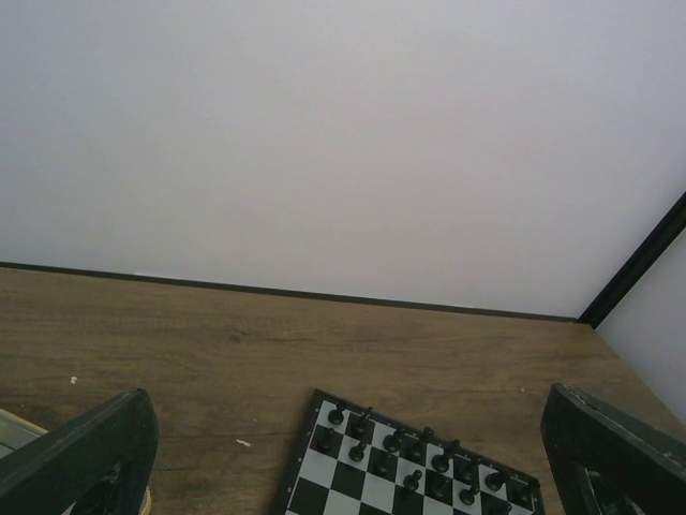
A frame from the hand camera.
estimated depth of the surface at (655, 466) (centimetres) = 6.2
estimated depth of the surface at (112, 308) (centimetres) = 50.7
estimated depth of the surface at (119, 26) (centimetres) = 41.9
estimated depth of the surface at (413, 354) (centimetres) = 61.9
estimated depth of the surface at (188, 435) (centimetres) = 41.2
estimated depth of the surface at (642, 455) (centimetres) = 6.4
